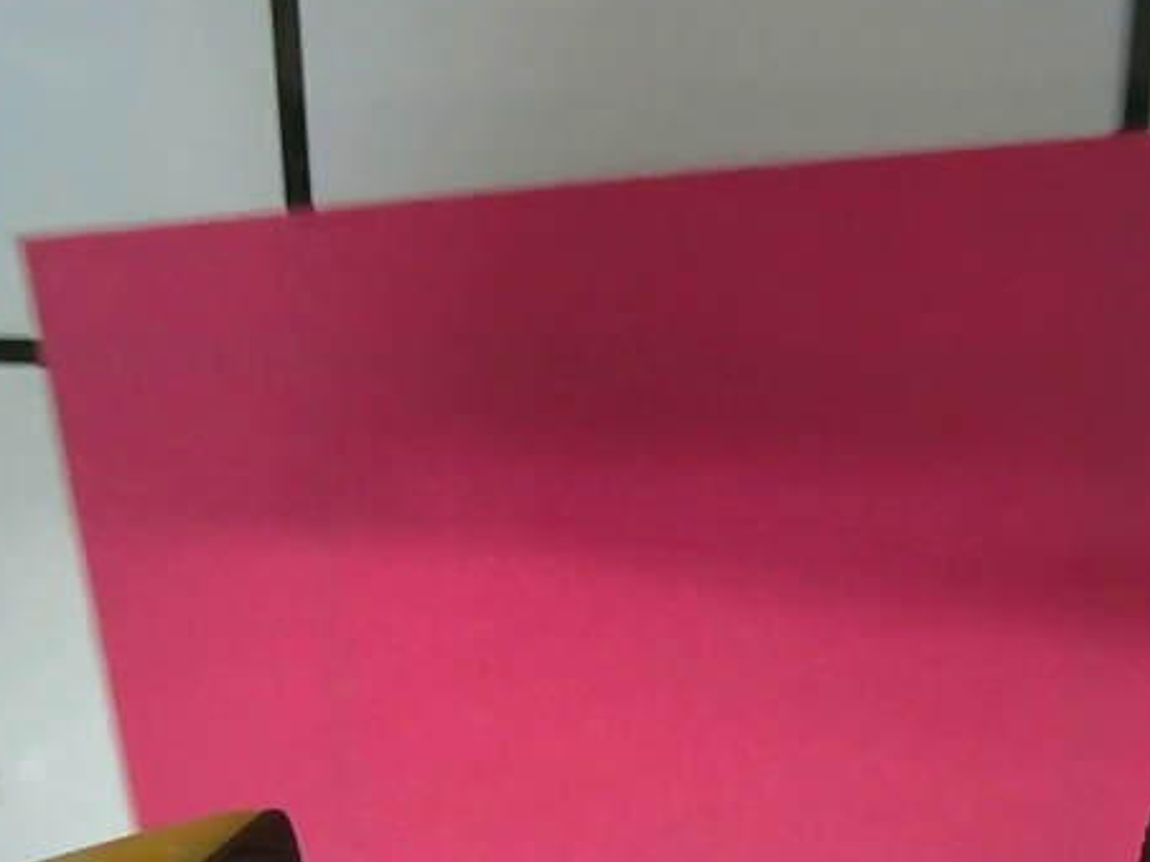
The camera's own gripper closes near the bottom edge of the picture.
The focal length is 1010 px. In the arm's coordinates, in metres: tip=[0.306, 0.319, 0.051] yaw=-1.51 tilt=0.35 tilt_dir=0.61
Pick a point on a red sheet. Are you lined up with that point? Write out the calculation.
Red sheet: at (716, 588)
Going straight down, the gripper lands at: (771, 701)
Gap right in the picture ≈ -0.007 m
Gap up in the picture ≈ 0.014 m
Picture right, in the arm's axes = (cos(yaw), sin(yaw)) = (cos(-1.51), sin(-1.51)) = (0.061, -0.998)
Picture up, in the arm's axes = (-sin(yaw), cos(yaw)) = (0.998, 0.061)
Move = gap right × picture right + gap up × picture up = -0.007 × (0.061, -0.998) + 0.014 × (0.998, 0.061) = (0.014, 0.008) m
Goal = tip + move = (0.306, 0.319) + (0.014, 0.008) = (0.320, 0.327) m
Distance to move = √(0.014² + 0.008²) = 0.016 m
Lined up (within 0.02 m)? 0.016 < 0.02, so yes
